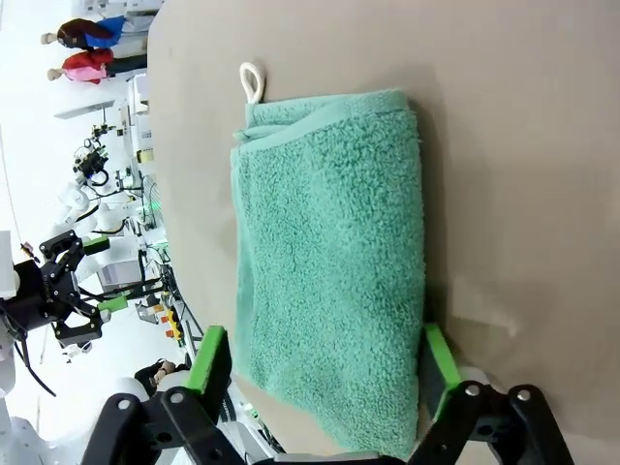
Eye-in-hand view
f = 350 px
Looking through the camera, the spot at [94, 139] is about 324.4 centimetres away.
Between the spot at [273, 362] and the spot at [564, 173], the one that comes first in depth is the spot at [564, 173].
The camera sees the spot at [138, 336] at a depth of 321.4 centimetres.
The estimated depth of the spot at [260, 378] from the camera is 24.6 centimetres.
The camera is separated from the spot at [295, 342] by 20.7 centimetres.
The real-world distance between the spot at [285, 426] and the spot at [94, 139] is approximately 395.2 centimetres.
From the spot at [138, 336] to the spot at [564, 173] it is 378.1 centimetres.
